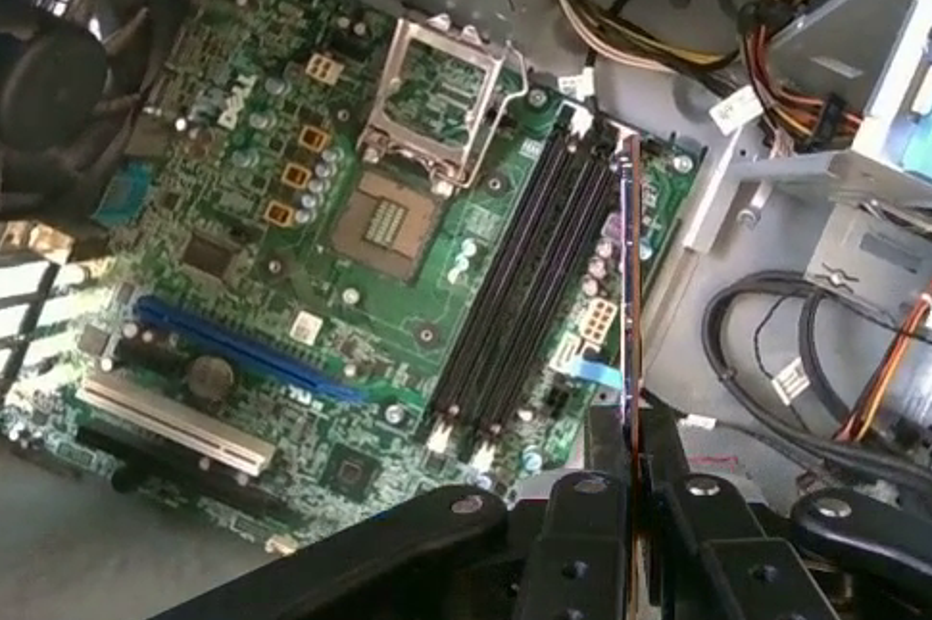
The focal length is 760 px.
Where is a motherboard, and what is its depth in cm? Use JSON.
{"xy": [348, 308], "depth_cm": 34.2}
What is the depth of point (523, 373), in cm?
33.8
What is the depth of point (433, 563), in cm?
9.6
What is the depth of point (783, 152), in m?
0.315
